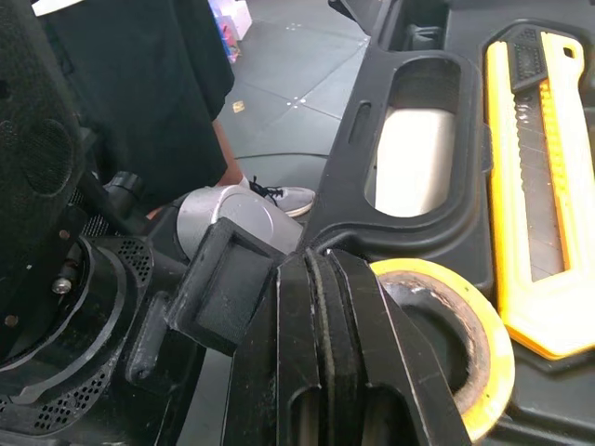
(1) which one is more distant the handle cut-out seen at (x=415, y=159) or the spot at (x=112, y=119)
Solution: the spot at (x=112, y=119)
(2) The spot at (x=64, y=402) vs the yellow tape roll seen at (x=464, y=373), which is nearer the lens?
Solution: the yellow tape roll seen at (x=464, y=373)
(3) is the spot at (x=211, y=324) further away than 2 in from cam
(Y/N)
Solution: Y
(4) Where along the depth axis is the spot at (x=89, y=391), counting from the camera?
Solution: roughly 19.9 cm
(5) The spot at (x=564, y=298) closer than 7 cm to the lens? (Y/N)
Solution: N
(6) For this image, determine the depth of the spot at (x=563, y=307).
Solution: roughly 9.5 cm
